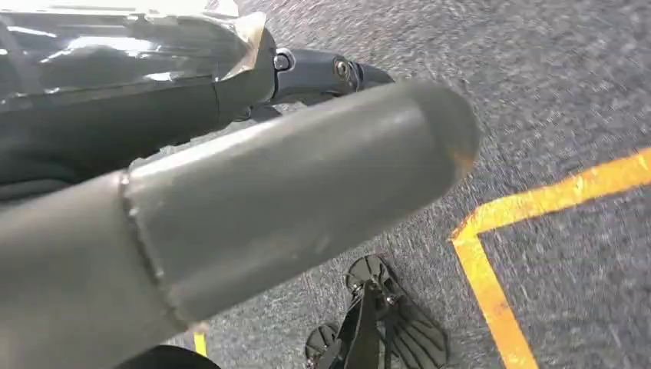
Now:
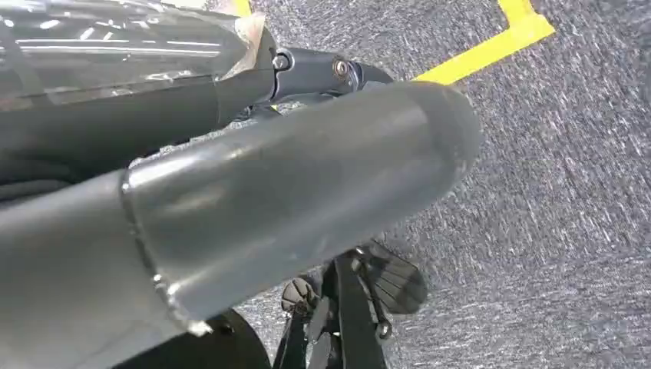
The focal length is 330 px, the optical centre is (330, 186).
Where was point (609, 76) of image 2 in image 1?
out of view
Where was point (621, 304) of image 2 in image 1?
out of view
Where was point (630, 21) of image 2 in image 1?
out of view
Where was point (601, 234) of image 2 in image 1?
out of view
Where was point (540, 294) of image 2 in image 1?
out of view
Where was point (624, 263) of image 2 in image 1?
out of view
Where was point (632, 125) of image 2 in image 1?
out of view
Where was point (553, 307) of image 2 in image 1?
out of view
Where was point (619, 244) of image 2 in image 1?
out of view
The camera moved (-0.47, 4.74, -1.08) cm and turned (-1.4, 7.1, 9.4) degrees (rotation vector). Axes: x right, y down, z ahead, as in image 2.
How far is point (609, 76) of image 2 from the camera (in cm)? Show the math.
Same point in image 1: out of view, so can't triangulate
Estimated depth ≈ 36.1 cm
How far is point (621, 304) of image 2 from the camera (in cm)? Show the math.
Same point in image 1: out of view, so can't triangulate
Estimated depth ≈ 36.9 cm
